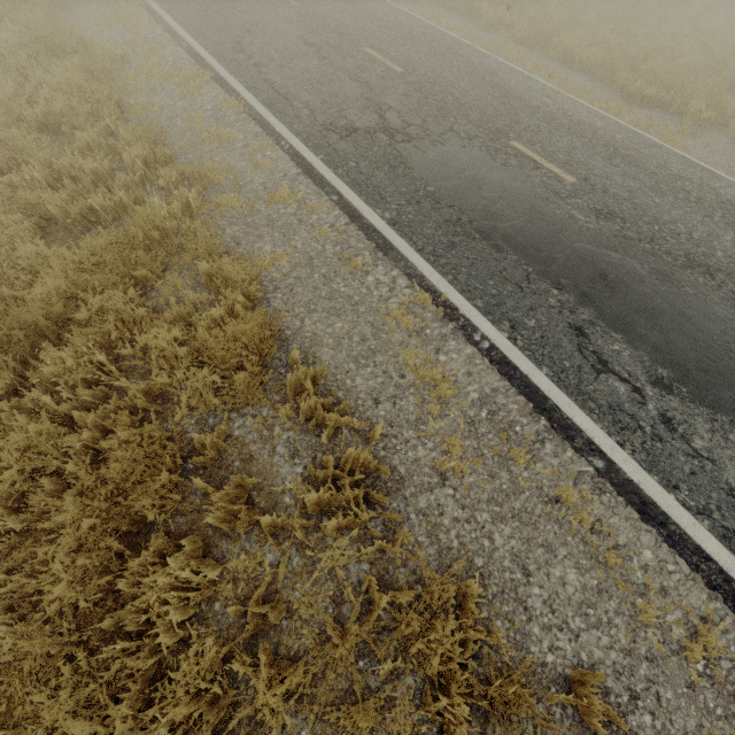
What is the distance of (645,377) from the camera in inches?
163

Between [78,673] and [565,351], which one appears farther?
[565,351]

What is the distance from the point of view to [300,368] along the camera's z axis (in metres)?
3.53

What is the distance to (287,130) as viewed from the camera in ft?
21.7

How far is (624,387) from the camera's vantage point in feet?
13.2

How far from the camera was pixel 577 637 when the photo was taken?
2.87 meters

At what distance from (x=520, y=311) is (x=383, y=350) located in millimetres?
1817

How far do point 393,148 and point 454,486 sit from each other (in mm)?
5812

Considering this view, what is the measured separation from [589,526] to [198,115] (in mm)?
8643

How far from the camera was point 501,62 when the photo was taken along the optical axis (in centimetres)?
980

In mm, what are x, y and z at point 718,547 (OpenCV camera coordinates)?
(3065, 1570, 3211)

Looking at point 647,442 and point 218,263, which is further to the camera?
point 218,263

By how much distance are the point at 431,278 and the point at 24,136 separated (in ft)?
22.1

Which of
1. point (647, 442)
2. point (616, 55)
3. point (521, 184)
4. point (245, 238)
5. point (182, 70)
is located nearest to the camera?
point (647, 442)

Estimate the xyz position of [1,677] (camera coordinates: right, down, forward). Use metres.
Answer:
(-2.56, 2.16, 2.57)

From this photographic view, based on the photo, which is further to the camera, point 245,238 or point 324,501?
point 245,238

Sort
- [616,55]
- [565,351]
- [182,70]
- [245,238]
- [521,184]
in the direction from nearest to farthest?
[565,351]
[245,238]
[521,184]
[182,70]
[616,55]

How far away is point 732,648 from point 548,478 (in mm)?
1743

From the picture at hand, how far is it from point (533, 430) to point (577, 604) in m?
1.53

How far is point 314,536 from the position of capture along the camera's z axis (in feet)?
10.1

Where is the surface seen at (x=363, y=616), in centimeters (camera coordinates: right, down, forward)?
(-3, 191, 282)

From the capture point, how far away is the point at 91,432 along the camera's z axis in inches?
133

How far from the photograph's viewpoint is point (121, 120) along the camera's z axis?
6.34 meters
